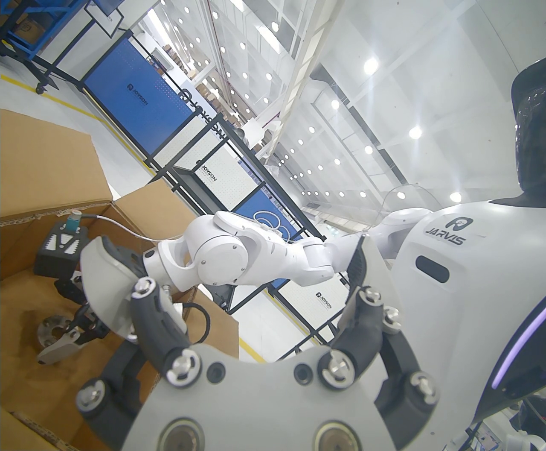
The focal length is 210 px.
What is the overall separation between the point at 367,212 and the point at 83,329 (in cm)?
752.5

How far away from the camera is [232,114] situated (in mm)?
6173

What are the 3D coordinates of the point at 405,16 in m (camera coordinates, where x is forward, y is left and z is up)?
(3.060, -2.437, 3.598)

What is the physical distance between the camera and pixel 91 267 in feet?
0.34

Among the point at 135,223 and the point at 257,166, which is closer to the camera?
the point at 135,223

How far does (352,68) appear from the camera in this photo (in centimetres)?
448.6

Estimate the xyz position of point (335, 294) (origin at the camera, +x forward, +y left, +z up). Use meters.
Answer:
(3.357, -1.235, -1.071)

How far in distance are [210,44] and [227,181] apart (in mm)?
4930

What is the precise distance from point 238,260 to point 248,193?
2.77 meters

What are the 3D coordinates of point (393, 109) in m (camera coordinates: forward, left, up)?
(4.510, -3.036, 2.753)

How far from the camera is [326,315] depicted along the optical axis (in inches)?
135.16

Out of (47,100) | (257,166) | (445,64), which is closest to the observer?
(257,166)

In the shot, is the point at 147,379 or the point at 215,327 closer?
the point at 147,379

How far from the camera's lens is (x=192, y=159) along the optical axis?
2.93 meters

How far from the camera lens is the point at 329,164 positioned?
674.2cm

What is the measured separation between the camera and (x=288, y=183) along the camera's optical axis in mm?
6844

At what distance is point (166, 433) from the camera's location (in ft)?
0.14

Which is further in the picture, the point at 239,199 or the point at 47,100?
the point at 239,199

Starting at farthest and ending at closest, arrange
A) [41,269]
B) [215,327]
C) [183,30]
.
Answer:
[183,30]
[215,327]
[41,269]

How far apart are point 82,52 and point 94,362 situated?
3.72 m

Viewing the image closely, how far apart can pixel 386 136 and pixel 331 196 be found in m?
2.41

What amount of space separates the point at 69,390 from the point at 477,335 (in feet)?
1.76

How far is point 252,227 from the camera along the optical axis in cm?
29.6
